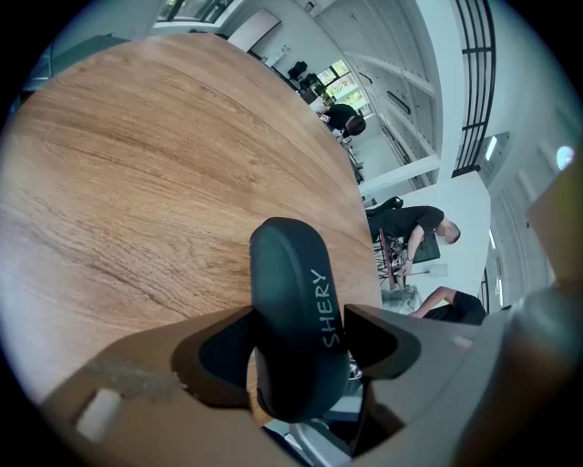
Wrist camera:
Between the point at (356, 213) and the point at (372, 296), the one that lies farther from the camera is the point at (356, 213).
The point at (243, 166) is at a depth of 17.0 centimeters.
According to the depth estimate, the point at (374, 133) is 365.2 centimeters from the camera.
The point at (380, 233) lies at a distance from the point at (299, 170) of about 142.7 centimeters.
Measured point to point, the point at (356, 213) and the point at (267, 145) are 40.8 centimeters apart.
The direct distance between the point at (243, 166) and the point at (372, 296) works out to 52.5 centimeters.
